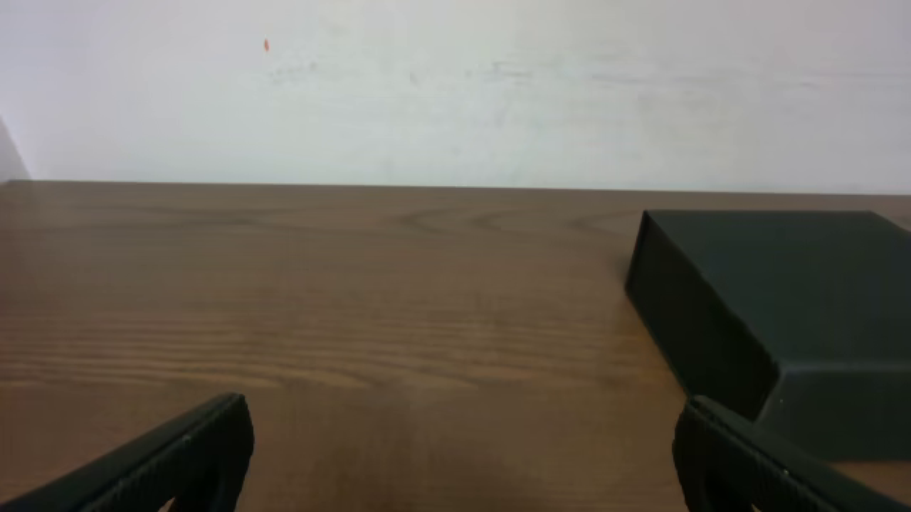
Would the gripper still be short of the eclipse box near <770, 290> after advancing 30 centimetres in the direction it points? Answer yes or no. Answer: No
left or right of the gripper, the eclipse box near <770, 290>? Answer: Right
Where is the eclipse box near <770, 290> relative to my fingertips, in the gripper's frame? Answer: Right 19.7 centimetres, then down 7.4 centimetres, then forward 17.9 centimetres
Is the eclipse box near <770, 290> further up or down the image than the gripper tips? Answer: Up
